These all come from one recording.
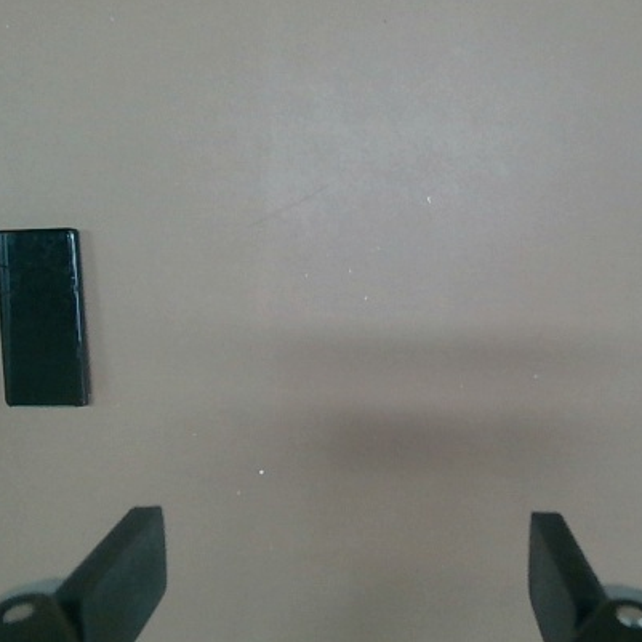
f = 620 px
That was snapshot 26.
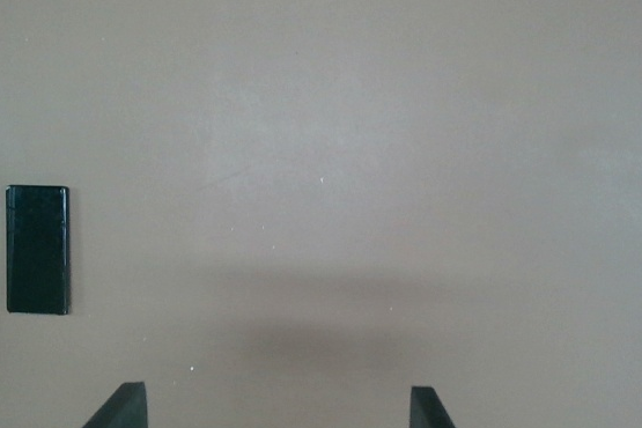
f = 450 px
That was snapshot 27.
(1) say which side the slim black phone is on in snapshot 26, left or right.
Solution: left
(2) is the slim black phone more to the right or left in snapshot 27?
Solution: left
